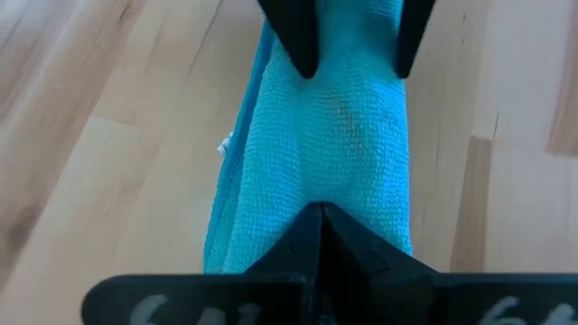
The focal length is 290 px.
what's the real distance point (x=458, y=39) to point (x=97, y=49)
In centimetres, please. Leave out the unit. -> 17.9
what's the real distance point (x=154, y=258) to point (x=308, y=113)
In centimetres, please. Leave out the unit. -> 8.9
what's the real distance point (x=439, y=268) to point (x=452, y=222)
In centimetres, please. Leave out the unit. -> 1.8
